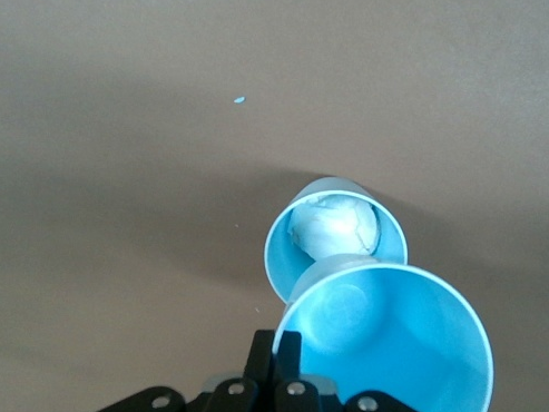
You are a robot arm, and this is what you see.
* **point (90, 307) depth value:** 13.7 in
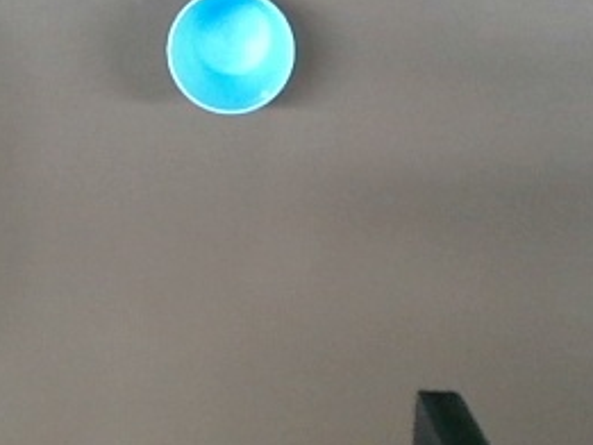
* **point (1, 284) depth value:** 25.6 in
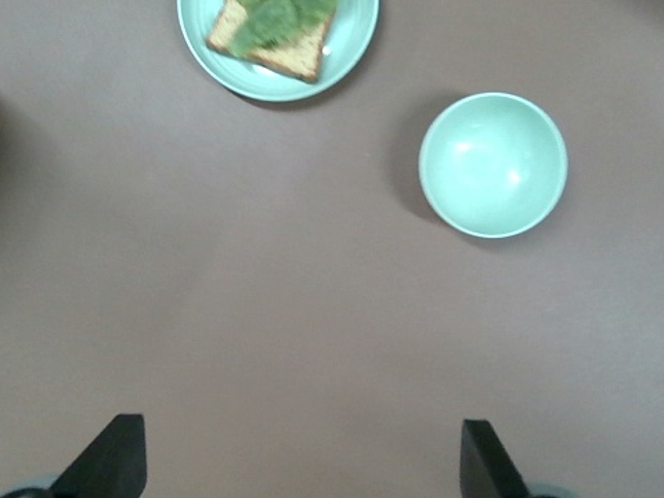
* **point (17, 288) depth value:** 22.4 in
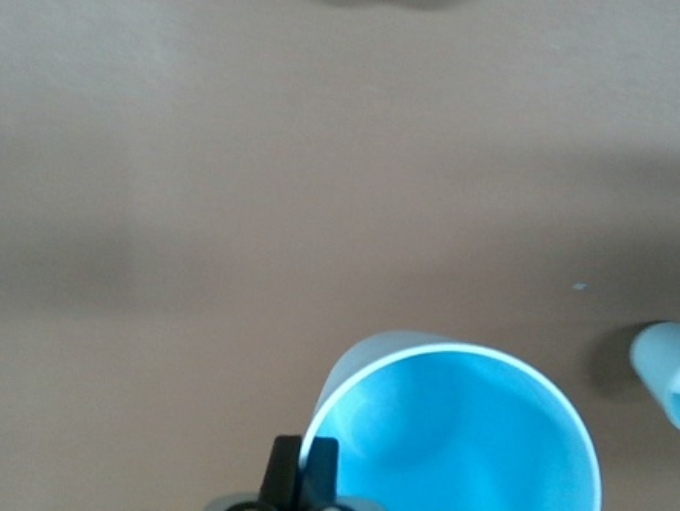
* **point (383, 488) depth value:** 8.3 in
